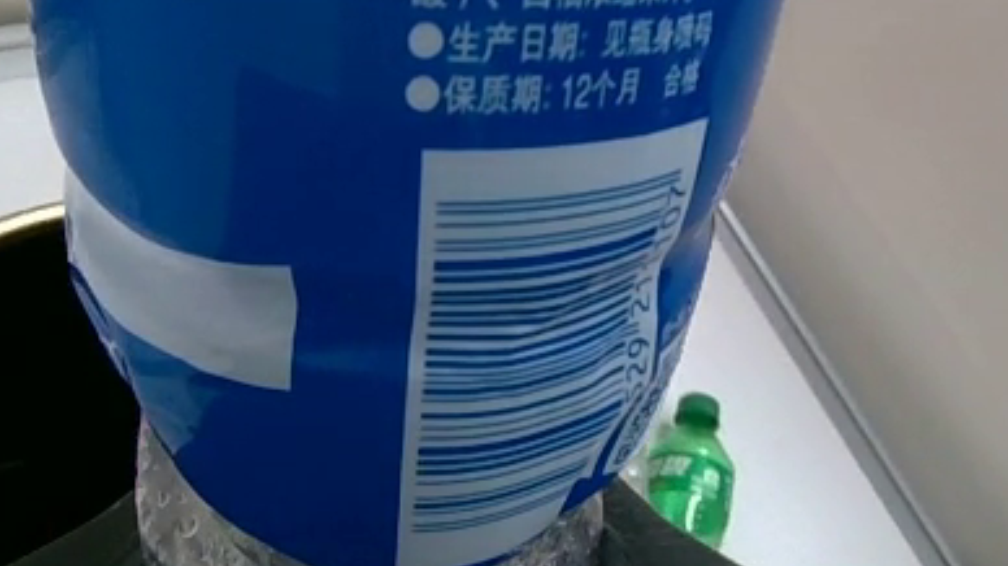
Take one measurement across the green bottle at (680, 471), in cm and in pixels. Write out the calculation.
Real span ~ 5.7 cm
Endpoints: (648, 471), (733, 471)
Span in the image = 733 - 648 = 85 px
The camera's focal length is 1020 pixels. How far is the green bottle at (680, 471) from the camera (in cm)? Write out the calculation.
Distance from the camera = focal length * real span / span in the image = 1020 * 5.7 / 85 = 68.4 cm
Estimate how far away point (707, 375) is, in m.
0.79
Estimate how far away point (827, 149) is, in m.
0.83
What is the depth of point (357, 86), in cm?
6.0
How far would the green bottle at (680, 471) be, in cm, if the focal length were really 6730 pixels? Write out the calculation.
Distance from the camera = focal length * real span / span in the image = 6730 * 5.7 / 85 = 451.3 cm
